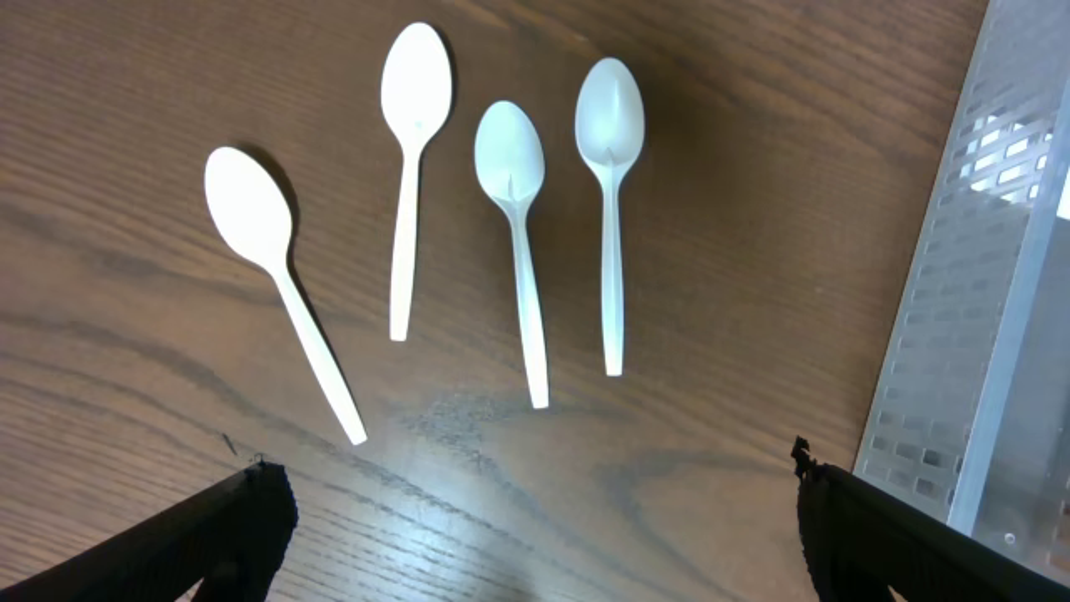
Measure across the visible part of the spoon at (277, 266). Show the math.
Physical size ≈ 17.0 cm
Endpoints: (219, 149), (364, 440)
Size in the image = √((364 − 219)² + (440 − 149)²) = 325 px
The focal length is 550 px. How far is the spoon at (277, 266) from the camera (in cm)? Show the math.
Distance = focal length × physical size ÷ size in the image = 550 × 17.0 ÷ 325 = 28.8 cm
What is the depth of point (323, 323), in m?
0.288
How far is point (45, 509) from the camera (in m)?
0.278
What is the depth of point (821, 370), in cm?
29.5
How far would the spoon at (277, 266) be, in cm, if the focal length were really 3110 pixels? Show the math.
Distance = focal length × physical size ÷ size in the image = 3110 × 17.0 ÷ 325 = 162.7 cm
